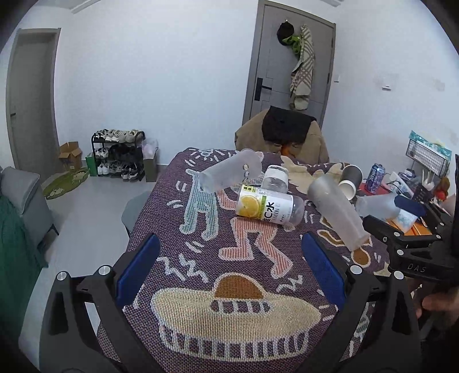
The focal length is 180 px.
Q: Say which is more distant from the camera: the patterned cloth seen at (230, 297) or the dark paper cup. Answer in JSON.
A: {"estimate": "dark paper cup"}
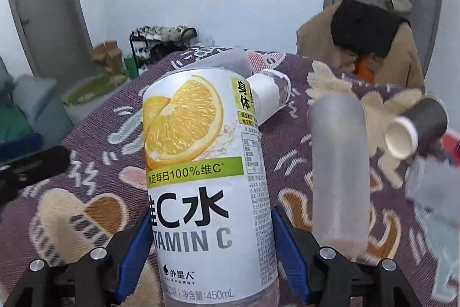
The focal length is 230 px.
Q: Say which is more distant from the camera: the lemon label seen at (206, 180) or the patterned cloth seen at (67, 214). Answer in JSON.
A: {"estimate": "patterned cloth"}
